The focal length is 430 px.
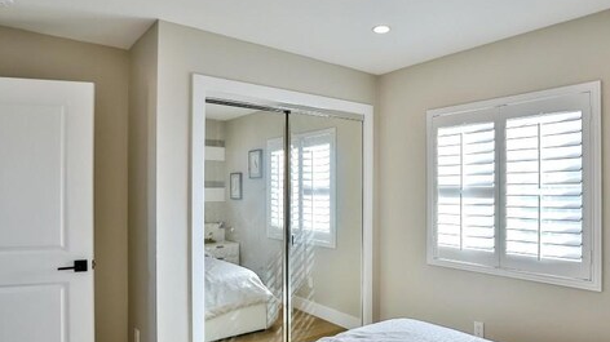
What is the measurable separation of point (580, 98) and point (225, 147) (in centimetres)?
224

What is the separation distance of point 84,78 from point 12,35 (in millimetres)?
462

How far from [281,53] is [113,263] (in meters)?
1.97

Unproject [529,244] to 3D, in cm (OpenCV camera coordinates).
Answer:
(143, 47, 265)

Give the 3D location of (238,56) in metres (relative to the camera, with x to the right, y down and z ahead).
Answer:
(-0.45, -0.78, 3.03)

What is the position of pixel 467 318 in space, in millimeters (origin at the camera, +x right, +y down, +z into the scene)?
(1174, 1065, 3007)

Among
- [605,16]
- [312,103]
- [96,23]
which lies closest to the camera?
[605,16]

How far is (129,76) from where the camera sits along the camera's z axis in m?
3.27

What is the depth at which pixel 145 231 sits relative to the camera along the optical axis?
287 cm

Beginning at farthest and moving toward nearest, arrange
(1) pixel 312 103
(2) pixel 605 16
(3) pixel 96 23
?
1. (1) pixel 312 103
2. (3) pixel 96 23
3. (2) pixel 605 16

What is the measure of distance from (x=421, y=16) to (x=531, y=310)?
1971mm

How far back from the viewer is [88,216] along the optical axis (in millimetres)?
2747

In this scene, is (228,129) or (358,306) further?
(358,306)

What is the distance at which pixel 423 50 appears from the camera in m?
3.18

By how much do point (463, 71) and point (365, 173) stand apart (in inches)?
45.1

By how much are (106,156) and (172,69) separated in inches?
35.9

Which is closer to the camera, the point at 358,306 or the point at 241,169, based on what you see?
the point at 241,169

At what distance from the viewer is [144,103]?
2930 mm

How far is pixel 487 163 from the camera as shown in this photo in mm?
2900

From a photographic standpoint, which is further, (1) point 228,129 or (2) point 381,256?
(2) point 381,256

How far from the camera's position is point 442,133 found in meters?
3.22

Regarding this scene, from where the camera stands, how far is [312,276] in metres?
3.47

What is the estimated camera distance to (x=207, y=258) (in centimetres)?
289
